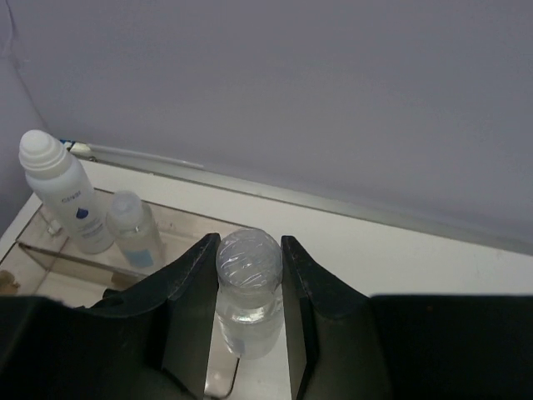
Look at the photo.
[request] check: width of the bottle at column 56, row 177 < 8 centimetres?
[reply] yes
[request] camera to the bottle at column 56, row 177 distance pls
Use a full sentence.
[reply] The bottle at column 56, row 177 lies at roughly 263 millimetres from the camera.
